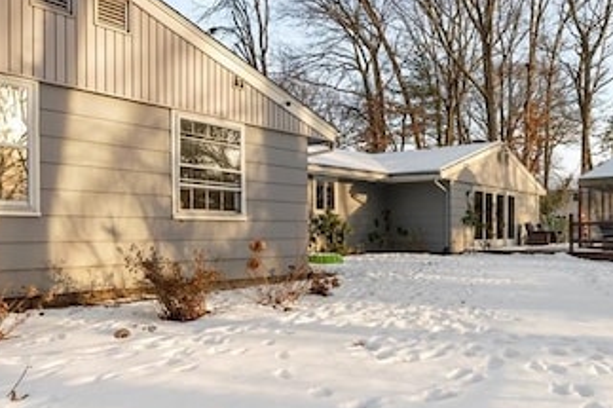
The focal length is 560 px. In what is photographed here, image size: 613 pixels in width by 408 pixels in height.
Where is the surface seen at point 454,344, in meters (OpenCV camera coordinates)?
(1.25, 1.19, 4.53)

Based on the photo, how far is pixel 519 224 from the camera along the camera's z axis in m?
19.5

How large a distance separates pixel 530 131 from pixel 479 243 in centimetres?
997

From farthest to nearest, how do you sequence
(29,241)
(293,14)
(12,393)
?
(293,14) → (29,241) → (12,393)

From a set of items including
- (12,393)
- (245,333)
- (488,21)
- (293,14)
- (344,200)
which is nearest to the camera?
(12,393)

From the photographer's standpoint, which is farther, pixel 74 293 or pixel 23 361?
pixel 74 293

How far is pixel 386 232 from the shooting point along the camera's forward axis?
17.1 meters

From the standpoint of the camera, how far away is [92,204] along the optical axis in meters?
7.21

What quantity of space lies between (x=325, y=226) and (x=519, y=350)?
422 inches

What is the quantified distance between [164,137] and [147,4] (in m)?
1.63

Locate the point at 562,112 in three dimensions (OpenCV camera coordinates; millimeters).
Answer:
(12200, -4398, 25278)

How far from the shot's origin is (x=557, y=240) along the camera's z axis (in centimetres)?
2005

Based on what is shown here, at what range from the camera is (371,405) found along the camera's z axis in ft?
10.2

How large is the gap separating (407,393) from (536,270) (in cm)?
871

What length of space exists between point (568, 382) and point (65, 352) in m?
3.70

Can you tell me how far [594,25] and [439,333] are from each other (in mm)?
22862

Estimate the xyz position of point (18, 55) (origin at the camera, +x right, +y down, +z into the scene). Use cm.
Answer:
(-284, -147, 669)

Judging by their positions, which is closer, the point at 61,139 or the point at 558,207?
the point at 61,139

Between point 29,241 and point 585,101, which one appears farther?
point 585,101

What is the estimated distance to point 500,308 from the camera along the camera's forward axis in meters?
6.33

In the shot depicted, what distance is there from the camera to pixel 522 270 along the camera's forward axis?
10895 millimetres

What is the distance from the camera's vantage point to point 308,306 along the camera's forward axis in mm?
6733

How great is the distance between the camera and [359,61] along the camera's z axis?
2663 cm
